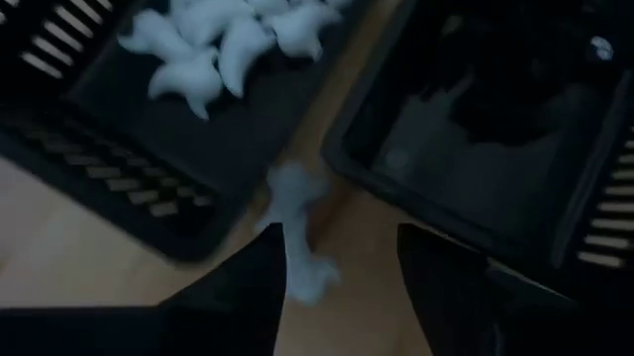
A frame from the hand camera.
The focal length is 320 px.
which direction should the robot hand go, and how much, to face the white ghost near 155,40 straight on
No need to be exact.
Left by 8 centimeters / up by 7 centimeters.
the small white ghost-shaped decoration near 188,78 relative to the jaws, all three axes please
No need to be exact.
Left by 6 centimeters / up by 5 centimeters / forward by 4 centimeters.
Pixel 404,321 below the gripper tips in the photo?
Yes.
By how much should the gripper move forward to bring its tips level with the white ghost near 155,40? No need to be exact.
5 centimeters.
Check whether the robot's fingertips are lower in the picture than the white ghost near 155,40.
Yes.
